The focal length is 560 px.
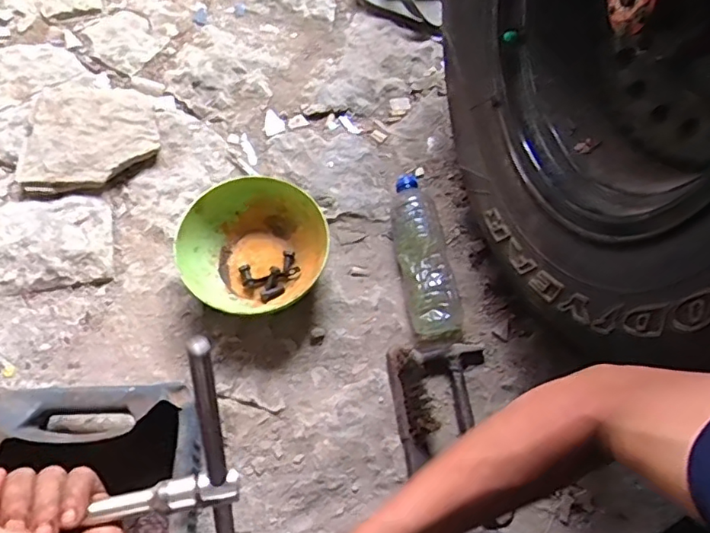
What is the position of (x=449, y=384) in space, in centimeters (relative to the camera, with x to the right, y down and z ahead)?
(12.1, 15.0, 72.0)

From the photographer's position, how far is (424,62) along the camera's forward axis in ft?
3.082

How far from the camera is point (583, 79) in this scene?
0.628 metres

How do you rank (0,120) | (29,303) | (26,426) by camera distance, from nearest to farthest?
(26,426) → (29,303) → (0,120)

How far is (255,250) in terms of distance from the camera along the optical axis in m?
0.784

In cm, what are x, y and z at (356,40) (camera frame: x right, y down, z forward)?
(0.3, -37.9, 94.5)

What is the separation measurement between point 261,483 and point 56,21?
81.1 centimetres

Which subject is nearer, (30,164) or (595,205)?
(595,205)

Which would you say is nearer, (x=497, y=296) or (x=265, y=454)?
(x=265, y=454)

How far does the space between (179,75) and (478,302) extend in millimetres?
579

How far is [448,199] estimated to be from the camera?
32.90 inches

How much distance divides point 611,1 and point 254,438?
589 millimetres

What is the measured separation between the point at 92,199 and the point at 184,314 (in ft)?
0.718

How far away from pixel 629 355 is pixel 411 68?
2.088ft

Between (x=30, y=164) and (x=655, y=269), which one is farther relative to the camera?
(x=30, y=164)

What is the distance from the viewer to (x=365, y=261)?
2.606 ft

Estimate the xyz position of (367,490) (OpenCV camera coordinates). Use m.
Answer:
(0.015, 0.264, 0.662)

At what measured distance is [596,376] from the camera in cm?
40.9

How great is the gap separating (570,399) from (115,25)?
914mm

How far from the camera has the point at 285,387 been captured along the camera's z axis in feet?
2.327

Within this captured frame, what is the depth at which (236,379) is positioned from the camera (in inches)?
27.86

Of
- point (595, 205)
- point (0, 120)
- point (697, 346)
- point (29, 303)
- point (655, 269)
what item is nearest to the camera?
point (697, 346)

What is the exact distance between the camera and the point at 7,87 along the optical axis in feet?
2.863
